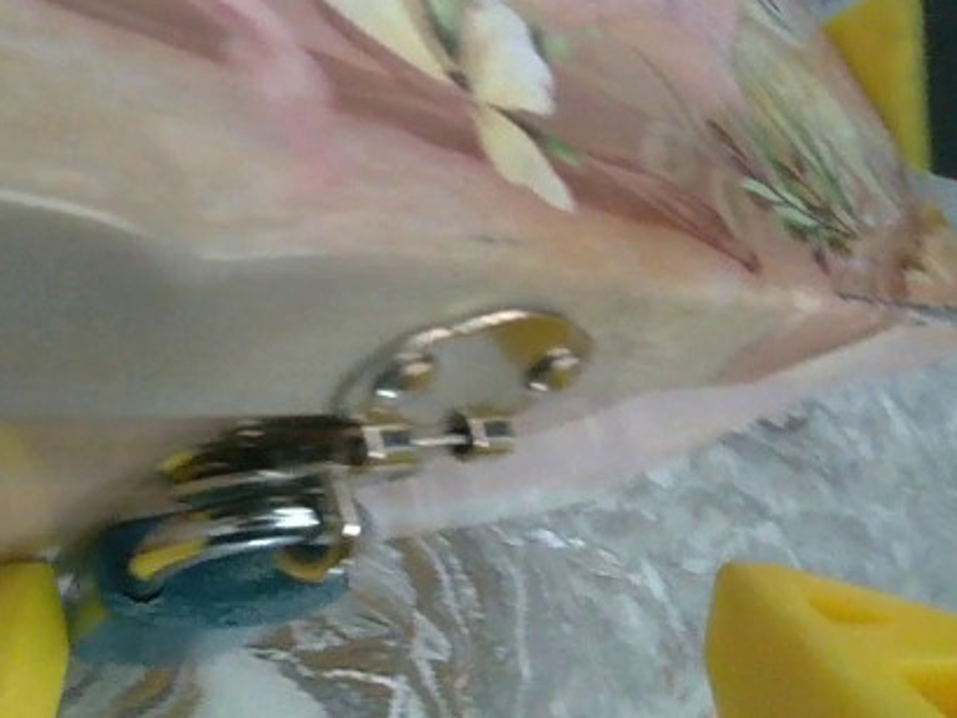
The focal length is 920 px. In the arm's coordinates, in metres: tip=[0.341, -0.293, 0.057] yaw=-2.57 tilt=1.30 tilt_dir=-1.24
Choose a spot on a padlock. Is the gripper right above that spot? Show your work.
Padlock: pixel (216, 550)
Spot straight below the gripper: (167, 706)
Offset right in the image ~ -0.021 m, after correcting for the viewing angle (in raw pixels, the point is right of the landing spot)
Offset up in the image ~ -0.002 m
Image right, in the arm's axes = (cos(yaw), sin(yaw)) = (cos(-2.57), sin(-2.57)) = (-0.841, -0.541)
Image up, in the arm's axes = (-sin(yaw), cos(yaw)) = (0.541, -0.841)
Move = offset right * image right + offset up * image up = -0.021 * (-0.841, -0.541) + (-0.002) * (0.541, -0.841) = (0.017, 0.013) m
Target = tip + move = (0.341, -0.293) + (0.017, 0.013) = (0.358, -0.280) m
Distance to move = sqrt(0.017**2 + 0.013**2) = 0.021 m
Lined up (within 0.02 m)? 0.021 >= 0.02, so no
